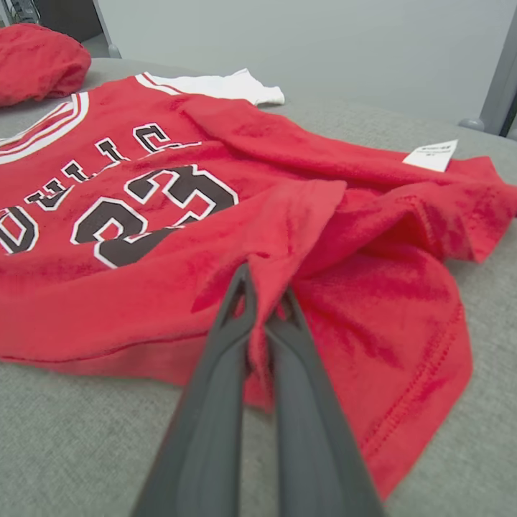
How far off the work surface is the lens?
Approx. 14.3 cm
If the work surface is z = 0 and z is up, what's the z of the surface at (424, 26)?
Approx. 0.0 cm
